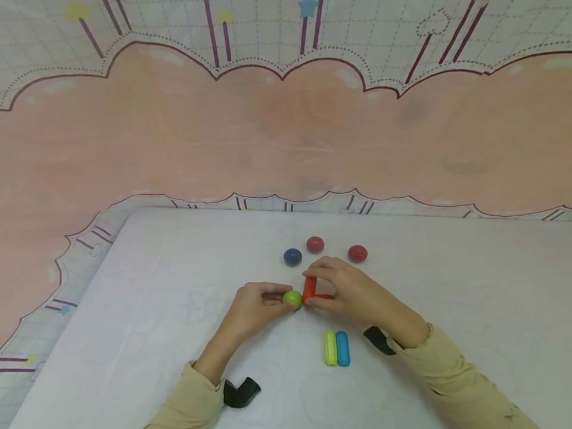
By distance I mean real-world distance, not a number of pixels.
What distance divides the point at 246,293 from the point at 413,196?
0.383 metres

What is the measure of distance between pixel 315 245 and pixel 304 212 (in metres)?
0.112

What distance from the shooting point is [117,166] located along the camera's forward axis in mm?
484

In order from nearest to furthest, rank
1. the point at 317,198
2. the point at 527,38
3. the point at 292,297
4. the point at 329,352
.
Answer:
the point at 527,38 < the point at 329,352 < the point at 292,297 < the point at 317,198

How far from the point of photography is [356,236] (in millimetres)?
604

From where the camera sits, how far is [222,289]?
517 millimetres

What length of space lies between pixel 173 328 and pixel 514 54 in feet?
2.039

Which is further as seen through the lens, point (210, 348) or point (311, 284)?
point (311, 284)

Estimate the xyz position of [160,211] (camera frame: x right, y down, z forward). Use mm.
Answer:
(-296, -7, 653)

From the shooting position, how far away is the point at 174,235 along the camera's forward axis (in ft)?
1.970

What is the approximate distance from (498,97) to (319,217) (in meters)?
0.364

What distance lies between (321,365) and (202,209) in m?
0.426

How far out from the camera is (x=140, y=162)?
492 millimetres

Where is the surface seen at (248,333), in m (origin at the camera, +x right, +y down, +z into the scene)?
(-0.053, 0.182, 0.392)

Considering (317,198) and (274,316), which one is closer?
(274,316)

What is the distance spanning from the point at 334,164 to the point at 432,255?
10.80 inches

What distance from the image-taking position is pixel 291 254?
0.544 metres

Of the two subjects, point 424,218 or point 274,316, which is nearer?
point 274,316

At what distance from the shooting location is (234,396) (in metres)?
0.386

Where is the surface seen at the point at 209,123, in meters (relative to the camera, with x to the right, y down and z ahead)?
(-0.116, -0.152, 0.422)

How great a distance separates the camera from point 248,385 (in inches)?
15.68

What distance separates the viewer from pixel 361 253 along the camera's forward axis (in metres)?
0.545

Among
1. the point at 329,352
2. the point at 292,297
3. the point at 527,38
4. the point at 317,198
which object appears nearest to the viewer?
the point at 527,38
